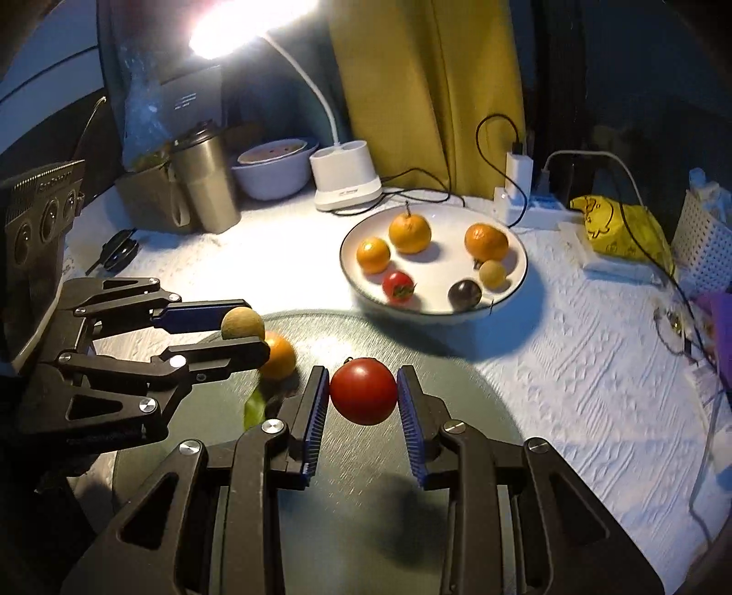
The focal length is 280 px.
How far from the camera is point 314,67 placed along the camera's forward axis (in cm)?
29.4

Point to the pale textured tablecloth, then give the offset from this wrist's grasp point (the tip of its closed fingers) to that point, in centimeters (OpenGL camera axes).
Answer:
(571, 344), offset (17.0, 0.0, -5.3)

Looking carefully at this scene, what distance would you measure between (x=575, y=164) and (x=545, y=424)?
0.301 metres

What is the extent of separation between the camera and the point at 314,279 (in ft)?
0.920

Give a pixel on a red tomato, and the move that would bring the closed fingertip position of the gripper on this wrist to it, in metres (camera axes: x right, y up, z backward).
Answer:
[363, 391], offset (0.000, 0.000, 0.020)

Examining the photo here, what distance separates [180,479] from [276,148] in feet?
1.731

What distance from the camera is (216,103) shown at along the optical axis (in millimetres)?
384

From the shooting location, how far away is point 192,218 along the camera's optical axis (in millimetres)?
369

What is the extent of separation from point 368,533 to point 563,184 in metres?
0.413

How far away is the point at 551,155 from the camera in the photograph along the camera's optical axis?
0.265 metres

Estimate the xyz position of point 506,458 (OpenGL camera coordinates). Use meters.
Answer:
(0.040, -0.044, -0.062)

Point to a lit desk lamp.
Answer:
(238, 23)

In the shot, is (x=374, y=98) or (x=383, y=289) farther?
(x=374, y=98)

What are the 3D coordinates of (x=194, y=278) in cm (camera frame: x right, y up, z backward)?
(-21.1, 2.8, -31.1)

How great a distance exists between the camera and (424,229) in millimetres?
260

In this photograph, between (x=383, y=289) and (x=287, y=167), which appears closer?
(x=383, y=289)

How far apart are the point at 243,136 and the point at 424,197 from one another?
0.355 m

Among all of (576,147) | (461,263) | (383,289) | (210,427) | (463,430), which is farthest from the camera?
(576,147)

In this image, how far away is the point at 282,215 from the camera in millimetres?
396

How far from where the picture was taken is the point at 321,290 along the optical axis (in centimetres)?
26.8
